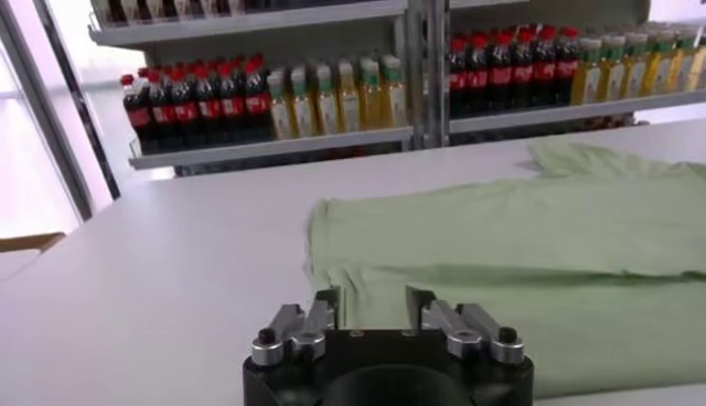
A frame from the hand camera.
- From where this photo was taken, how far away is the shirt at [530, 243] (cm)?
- I'd say 37.8 cm.
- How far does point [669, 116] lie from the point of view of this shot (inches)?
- Somewhere near 66.5 in.
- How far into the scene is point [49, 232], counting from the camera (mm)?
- 1968 mm.
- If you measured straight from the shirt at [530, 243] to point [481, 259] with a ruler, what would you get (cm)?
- It comes to 6.2 cm.
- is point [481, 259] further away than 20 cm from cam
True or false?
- true
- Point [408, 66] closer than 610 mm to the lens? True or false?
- false
